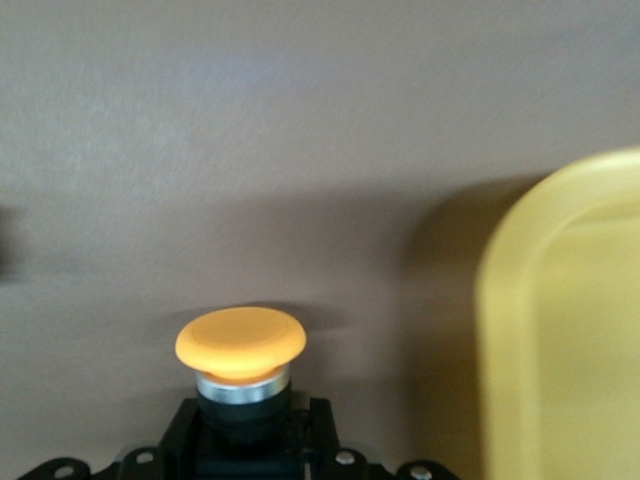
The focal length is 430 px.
1. From the yellow tray at column 559, row 271, in which camera directions and by how much does the orange-yellow cap at column 238, row 345 lie? Left/right, up/down, forward/back please. Use meters.
left by 0.109 m / down by 0.022 m / back by 0.021 m
2. Check this for me: is the orange-yellow cap at column 238, row 345 narrower than 0.09 m?
yes
